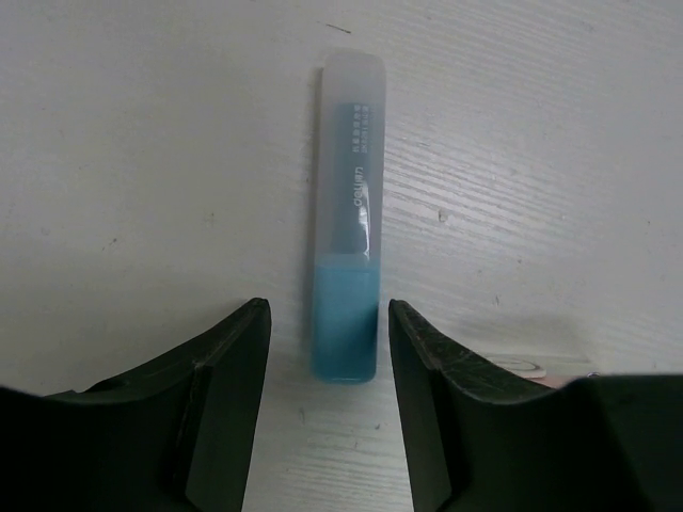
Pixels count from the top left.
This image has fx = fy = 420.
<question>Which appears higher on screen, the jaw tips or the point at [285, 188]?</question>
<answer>The point at [285, 188].</answer>
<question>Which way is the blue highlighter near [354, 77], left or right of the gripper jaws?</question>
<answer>Right.</answer>
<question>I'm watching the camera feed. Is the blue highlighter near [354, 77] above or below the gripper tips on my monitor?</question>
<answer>Above.</answer>
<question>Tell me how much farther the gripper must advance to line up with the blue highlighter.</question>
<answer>7.4 cm.</answer>
